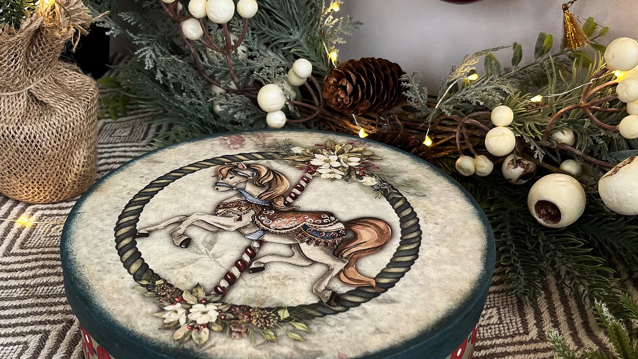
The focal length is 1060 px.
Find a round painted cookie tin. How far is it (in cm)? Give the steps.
Pixel: (276, 294)
Edges: (67, 291), (485, 297)
Span in pixels = sqrt((485 - 67)**2 + (297 - 291)**2) = 418 px
Real span ~ 20.8 cm
Depth = focal length * real span / span in pixels = 1060 * 20.8 / 418 = 52.7 cm
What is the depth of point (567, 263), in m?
0.60
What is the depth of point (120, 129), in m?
0.80
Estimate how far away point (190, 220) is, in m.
0.56
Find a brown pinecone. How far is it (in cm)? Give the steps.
Pixel: (363, 86)
Edges: (323, 92), (400, 81)
Span in pixels = sqrt((400 - 323)**2 + (92 - 81)**2) = 78 px
Real span ~ 4.9 cm
Depth = focal length * real span / span in pixels = 1060 * 4.9 / 78 = 66.6 cm
